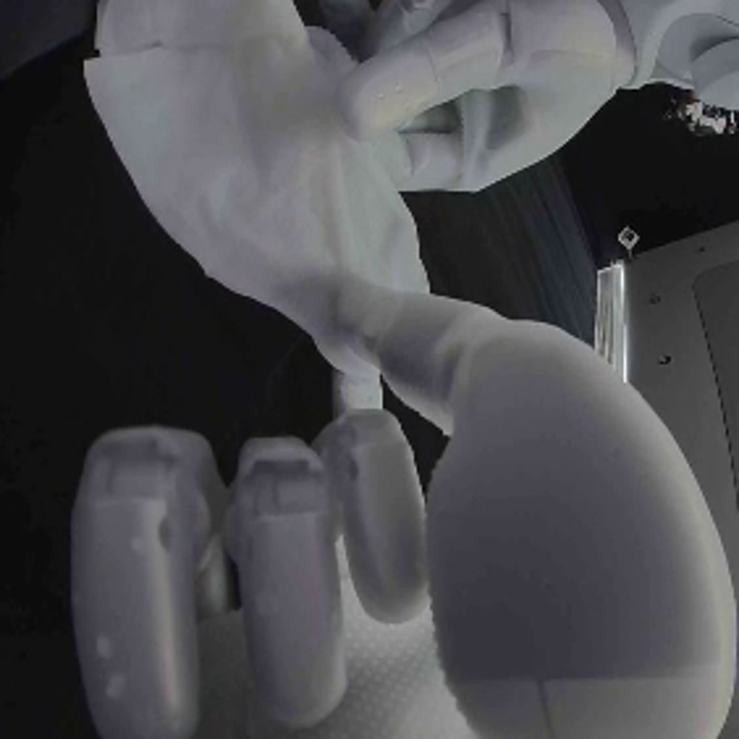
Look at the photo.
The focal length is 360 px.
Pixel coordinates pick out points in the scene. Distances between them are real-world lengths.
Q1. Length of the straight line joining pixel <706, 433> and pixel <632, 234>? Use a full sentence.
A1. As the crow flies, pixel <706, 433> to pixel <632, 234> is 1.69 metres.

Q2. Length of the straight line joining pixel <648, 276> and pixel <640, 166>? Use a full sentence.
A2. As the crow flies, pixel <648, 276> to pixel <640, 166> is 0.71 metres.

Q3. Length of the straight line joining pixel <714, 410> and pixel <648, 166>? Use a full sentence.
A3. As the crow flies, pixel <714, 410> to pixel <648, 166> is 1.69 metres.

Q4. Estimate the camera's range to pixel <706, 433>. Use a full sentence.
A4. The distance from the camera to pixel <706, 433> is 1.19 metres.

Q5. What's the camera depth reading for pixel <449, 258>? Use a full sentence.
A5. The distance from the camera to pixel <449, 258> is 1.00 metres.

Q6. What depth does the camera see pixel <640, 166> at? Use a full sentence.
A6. The estimated depth of pixel <640, 166> from the camera is 2.04 metres.

